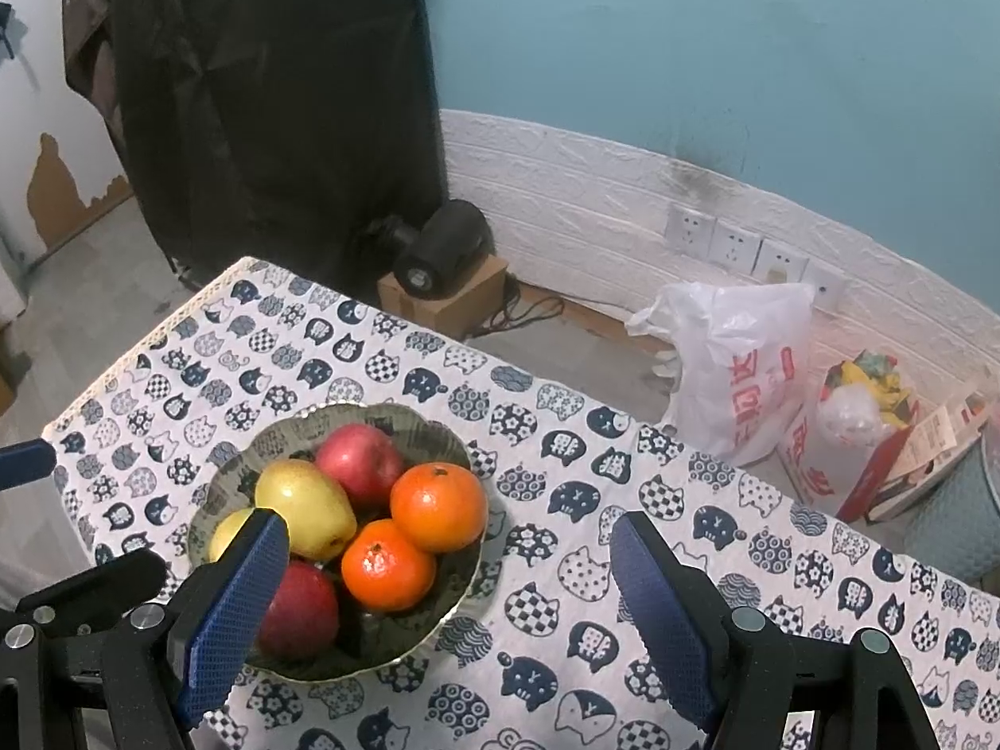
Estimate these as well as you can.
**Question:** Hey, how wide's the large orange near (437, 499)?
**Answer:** 6.3 cm

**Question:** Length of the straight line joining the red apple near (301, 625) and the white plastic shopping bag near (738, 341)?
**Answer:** 68.8 cm

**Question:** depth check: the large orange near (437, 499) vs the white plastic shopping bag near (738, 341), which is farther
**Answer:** the white plastic shopping bag

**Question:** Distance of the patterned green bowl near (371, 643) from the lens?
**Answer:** 32.4 cm

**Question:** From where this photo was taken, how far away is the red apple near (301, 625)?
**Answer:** 28.6 cm

